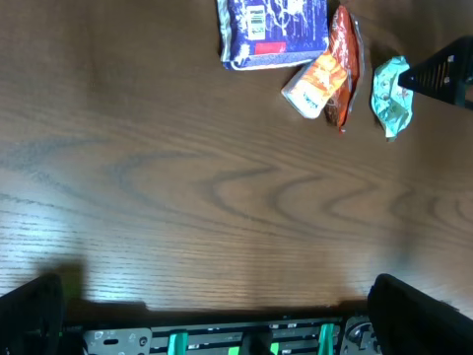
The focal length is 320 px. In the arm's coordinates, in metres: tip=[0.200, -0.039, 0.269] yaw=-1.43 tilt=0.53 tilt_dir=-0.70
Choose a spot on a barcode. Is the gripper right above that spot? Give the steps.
Barcode: pixel (257, 18)
Going straight down, the gripper lands at: (111, 182)
Offset right in the image ≈ 0.147 m
Offset up in the image ≈ 0.176 m
Image right, in the arm's axes = (cos(yaw), sin(yaw)) = (cos(-1.43), sin(-1.43)) = (0.140, -0.990)
Image up, in the arm's axes = (-sin(yaw), cos(yaw)) = (0.990, 0.140)
Move = offset right × image right + offset up × image up = 0.147 × (0.140, -0.990) + 0.176 × (0.990, 0.140) = (0.195, -0.121) m
Goal = tip + move = (0.200, -0.039) + (0.195, -0.121) = (0.395, -0.160) m
Distance to move = √(0.195² + (-0.121)²) = 0.229 m
Lined up (within 0.02 m)? 0.229 ≥ 0.02, so no
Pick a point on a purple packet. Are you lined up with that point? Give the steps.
Purple packet: pixel (275, 29)
Going straight down, the gripper lands at: (111, 182)
Offset right in the image ≈ 0.169 m
Offset up in the image ≈ 0.168 m
Image right, in the arm's axes = (cos(yaw), sin(yaw)) = (cos(-1.43), sin(-1.43)) = (0.140, -0.990)
Image up, in the arm's axes = (-sin(yaw), cos(yaw)) = (0.990, 0.140)
Move = offset right × image right + offset up × image up = 0.169 × (0.140, -0.990) + 0.168 × (0.990, 0.140) = (0.190, -0.144) m
Goal = tip + move = (0.200, -0.039) + (0.190, -0.144) = (0.390, -0.183) m
Distance to move = √(0.190² + (-0.144)²) = 0.238 m
Lined up (within 0.02 m)? 0.238 ≥ 0.02, so no
